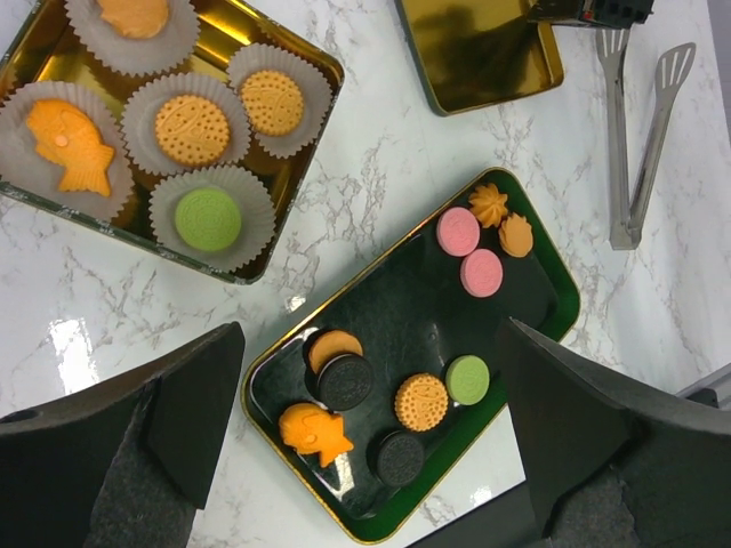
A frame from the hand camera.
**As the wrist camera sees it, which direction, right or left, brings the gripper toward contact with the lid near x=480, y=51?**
right

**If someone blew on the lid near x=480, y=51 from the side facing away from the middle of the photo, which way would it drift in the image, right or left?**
left

